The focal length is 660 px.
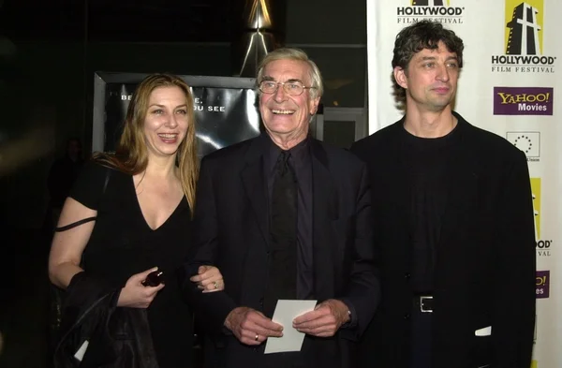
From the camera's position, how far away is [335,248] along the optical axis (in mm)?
2623

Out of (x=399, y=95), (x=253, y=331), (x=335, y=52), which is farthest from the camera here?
(x=335, y=52)

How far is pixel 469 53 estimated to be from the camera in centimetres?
384

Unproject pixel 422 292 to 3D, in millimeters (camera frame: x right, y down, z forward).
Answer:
(615, 471, 2852)

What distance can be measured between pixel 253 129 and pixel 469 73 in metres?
1.38

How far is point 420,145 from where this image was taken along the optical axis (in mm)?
2992

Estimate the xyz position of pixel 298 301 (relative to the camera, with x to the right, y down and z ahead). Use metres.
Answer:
(0.06, 0.42, 2.38)

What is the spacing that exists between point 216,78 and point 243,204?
1.72m

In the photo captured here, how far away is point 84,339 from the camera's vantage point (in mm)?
2572

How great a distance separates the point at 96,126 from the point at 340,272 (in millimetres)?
2130

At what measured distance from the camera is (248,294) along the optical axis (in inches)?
101

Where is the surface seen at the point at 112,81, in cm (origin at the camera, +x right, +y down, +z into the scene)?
(-104, -63, 408)

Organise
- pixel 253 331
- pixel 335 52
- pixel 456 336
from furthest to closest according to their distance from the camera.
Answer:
pixel 335 52, pixel 456 336, pixel 253 331

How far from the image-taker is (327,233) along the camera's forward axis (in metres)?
2.61

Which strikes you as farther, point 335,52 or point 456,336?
point 335,52

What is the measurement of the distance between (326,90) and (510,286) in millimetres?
8049

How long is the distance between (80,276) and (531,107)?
2729 millimetres

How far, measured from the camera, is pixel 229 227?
263 centimetres

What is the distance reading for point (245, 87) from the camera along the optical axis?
4203mm

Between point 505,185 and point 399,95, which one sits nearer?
point 505,185

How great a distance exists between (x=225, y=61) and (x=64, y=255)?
869 centimetres

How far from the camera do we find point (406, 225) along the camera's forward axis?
287cm
